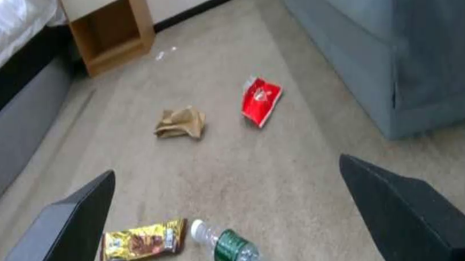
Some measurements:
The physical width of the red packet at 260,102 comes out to 9.5 centimetres.
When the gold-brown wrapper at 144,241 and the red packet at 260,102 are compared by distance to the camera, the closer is the gold-brown wrapper.
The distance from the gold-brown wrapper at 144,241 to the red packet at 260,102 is 43.8 centimetres.
